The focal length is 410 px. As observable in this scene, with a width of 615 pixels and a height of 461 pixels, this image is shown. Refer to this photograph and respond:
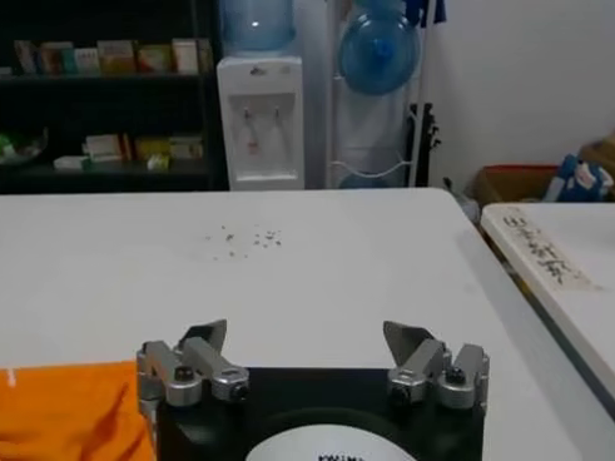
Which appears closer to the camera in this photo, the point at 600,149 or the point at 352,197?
the point at 352,197

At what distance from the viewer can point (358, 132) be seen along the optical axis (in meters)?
1.886

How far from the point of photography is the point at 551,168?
76.52 inches

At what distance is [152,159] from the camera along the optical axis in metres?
1.696

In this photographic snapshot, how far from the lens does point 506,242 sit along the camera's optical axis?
0.458 metres

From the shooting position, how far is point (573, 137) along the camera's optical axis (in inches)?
74.91

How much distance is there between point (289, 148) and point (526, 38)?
1.072 metres

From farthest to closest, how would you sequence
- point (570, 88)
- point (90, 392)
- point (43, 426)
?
point (570, 88)
point (90, 392)
point (43, 426)

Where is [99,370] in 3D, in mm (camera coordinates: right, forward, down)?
(-183, 349, 123)

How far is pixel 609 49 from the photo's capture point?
5.650ft

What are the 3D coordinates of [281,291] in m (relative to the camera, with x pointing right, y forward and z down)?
(-0.030, 0.451, 0.067)

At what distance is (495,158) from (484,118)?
0.208m

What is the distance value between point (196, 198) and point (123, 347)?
0.330 metres

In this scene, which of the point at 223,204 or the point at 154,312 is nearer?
the point at 154,312

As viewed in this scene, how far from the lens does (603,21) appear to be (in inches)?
65.81

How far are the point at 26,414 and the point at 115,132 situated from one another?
1.768 m

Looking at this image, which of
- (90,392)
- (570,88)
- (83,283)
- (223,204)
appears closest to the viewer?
(90,392)

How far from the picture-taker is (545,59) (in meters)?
1.739

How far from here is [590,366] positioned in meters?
0.321

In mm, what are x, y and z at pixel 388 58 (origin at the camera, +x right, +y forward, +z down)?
(252, 1292, -537)

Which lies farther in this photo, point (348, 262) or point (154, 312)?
point (348, 262)

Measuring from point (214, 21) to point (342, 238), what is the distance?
57.70 inches

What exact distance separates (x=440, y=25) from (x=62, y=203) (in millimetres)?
1590
